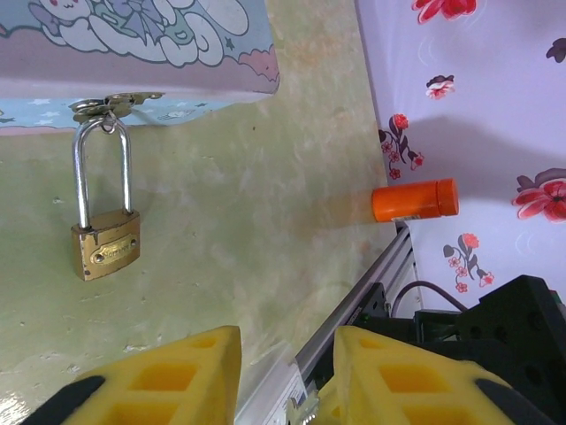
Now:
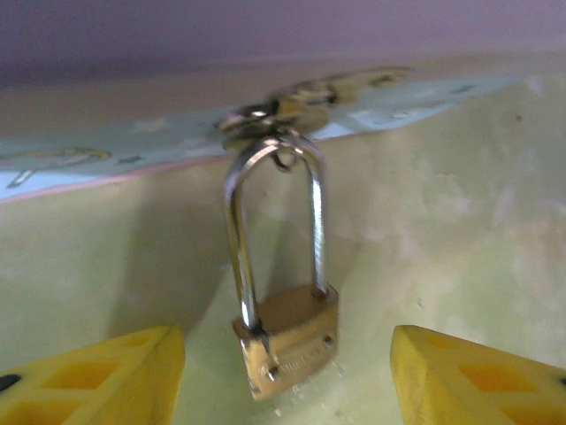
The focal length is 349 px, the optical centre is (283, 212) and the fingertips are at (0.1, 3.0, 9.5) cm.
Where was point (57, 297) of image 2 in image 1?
out of view
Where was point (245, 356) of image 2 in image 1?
[81, 245]
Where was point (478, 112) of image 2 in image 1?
[229, 122]
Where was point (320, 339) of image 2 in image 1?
[129, 240]
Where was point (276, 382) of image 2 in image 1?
[101, 268]
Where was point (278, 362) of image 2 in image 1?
[103, 252]
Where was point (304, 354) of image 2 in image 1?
[119, 248]
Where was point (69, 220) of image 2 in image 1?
out of view
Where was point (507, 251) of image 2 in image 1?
[248, 207]
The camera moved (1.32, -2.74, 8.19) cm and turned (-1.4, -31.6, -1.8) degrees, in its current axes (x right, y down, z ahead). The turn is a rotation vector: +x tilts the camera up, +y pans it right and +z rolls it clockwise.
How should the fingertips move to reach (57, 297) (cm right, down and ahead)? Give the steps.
In image 1: out of view, so can't triangulate
Depth ~ 8.6 cm
Right of the camera = (x - centre x) * depth / focal length = (57 - 283) * 8.6 / 349 = -5.6 cm
Down from the camera = (y - centre y) * depth / focal length = (297 - 212) * 8.6 / 349 = 2.1 cm
From the fingertips = (right, down, depth) - fingertips = (-5.6, 2.1, 8.6) - (0.1, 3.0, 9.5) = (-5.7, -0.9, -0.9) cm
Would the fingertips close on that exact spot? no
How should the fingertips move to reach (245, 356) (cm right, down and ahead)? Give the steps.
In image 1: (81, 245)
Lens distortion: small
With the camera's turn undone = (81, 245) rotated by (1.4, 31.6, 1.8) degrees = (292, 230)
Parallax in y = 230 - 356 = -126 px
Pixels from centre = 230 - 212 = 18 px
Depth = (focal length * move down - pixels from centre * move ahead) / parallax = (349 * (-2.74) - 18 * 8.19) / (-126) = (-956.26 - 147.42) / (-126) = -1103.68 / (-126) = 8.8 cm
Right of the camera = (x - centre x) * depth / focal length = (245 - 283) * 8.8 / 349 = -1.0 cm
Down from the camera = (y - centre y) * depth / focal length = (356 - 212) * 8.8 / 349 = 3.6 cm
From the fingertips = (right, down, depth) - fingertips = (-1.0, 3.6, 8.8) - (0.1, 3.0, 9.5) = (-1.1, 0.6, -0.7) cm
Would the fingertips close on that exact spot? yes
